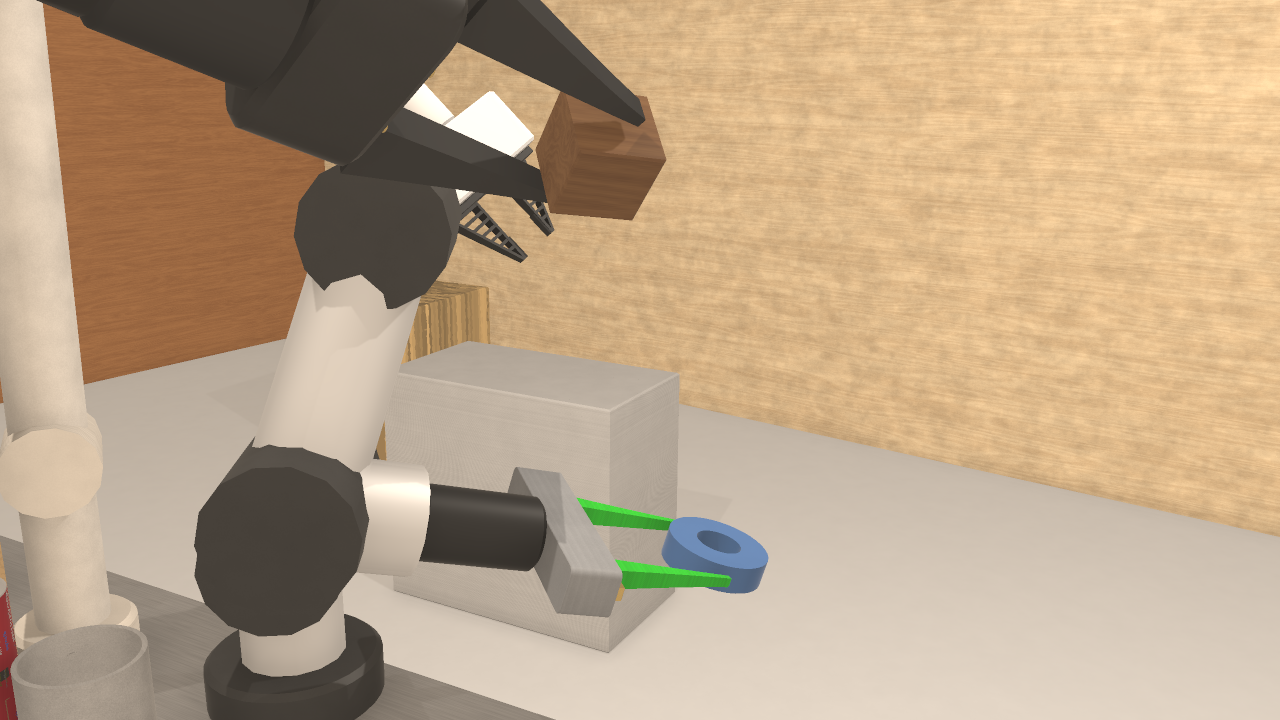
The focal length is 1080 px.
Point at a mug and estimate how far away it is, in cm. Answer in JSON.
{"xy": [84, 664], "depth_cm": 65.3}
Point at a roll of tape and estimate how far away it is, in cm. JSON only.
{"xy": [723, 539], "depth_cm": 76.4}
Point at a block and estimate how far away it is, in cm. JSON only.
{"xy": [597, 160], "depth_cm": 48.1}
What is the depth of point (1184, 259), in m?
2.97
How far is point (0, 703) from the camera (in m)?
0.61
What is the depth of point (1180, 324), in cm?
301.3
